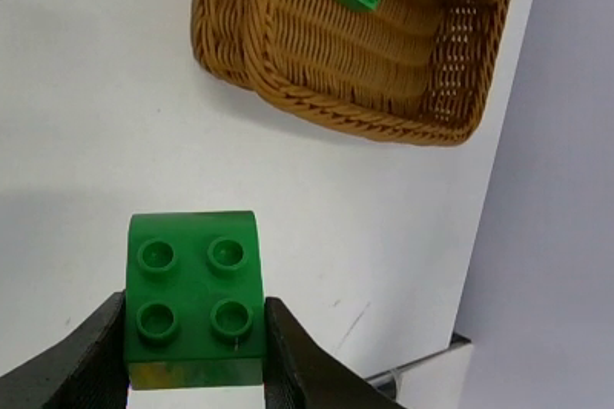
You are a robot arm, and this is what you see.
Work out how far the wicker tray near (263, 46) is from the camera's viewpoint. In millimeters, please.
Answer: About 318 mm
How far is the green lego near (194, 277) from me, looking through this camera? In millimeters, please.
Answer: About 142 mm
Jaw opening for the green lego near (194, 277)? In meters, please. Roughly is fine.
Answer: About 0.03 m
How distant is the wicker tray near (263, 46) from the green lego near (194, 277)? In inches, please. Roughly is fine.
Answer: About 8 in
